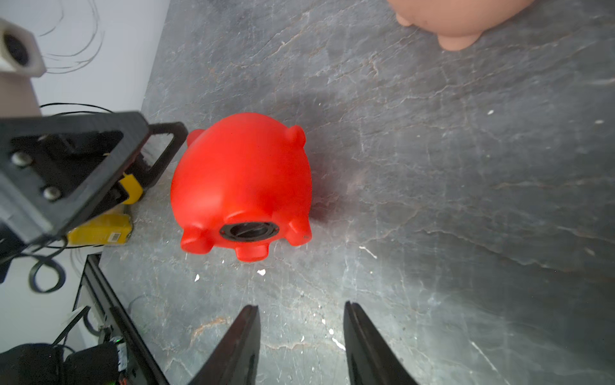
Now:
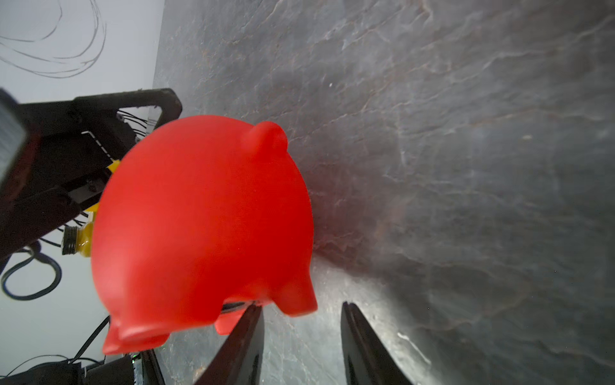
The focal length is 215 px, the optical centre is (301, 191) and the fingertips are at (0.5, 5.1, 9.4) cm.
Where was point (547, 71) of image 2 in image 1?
[425, 106]
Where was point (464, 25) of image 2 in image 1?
[393, 80]
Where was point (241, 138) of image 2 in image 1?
[285, 133]
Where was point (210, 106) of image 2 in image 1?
[217, 112]
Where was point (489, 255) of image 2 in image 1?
[403, 193]
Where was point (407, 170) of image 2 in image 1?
[365, 154]
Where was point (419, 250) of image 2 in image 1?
[371, 197]
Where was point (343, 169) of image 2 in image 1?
[327, 156]
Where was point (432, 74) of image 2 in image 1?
[378, 103]
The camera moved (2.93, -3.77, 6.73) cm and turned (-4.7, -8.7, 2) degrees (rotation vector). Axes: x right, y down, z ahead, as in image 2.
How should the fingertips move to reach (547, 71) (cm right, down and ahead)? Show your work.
Match in image 1: (425, 106)
Lens distortion: small
Without the rotation = (425, 106) rotated by (4.7, 8.7, -2) degrees = (476, 68)
Parallax in x = 476 - 547 = -71 px
Pixels from centre = 476 - 301 = 175 px
Depth = (focal length * move right - pixels from centre * move ahead) / parallax = (215 * 2.93 - 175 * 6.73) / (-71) = (629.95 - 1177.75) / (-71) = -547.8 / (-71) = 7.7 cm
Right of the camera ~ 8.8 cm
Down from the camera ~ -4.0 cm
Offset = (right, down, depth) - fingertips = (8.8, -4.0, 7.7) - (0.5, 5.1, 9.4) = (8.3, -9.1, -1.7) cm
Between the fingers? no
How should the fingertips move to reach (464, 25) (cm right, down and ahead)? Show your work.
Match in image 1: (393, 80)
Lens distortion: small
Without the rotation = (393, 80) rotated by (4.7, 8.7, -2) degrees = (436, 42)
Parallax in x = 436 - 464 = -28 px
Pixels from centre = 436 - 301 = 135 px
Depth = (focal length * move right - pixels from centre * move ahead) / parallax = (215 * 2.93 - 135 * 6.73) / (-28) = (629.95 - 908.55) / (-28) = -278.6 / (-28) = 10.0 cm
Right of the camera ~ 7.6 cm
Down from the camera ~ -7.2 cm
Offset = (right, down, depth) - fingertips = (7.6, -7.2, 10.0) - (0.5, 5.1, 9.4) = (7.1, -12.3, 0.6) cm
Between the fingers? no
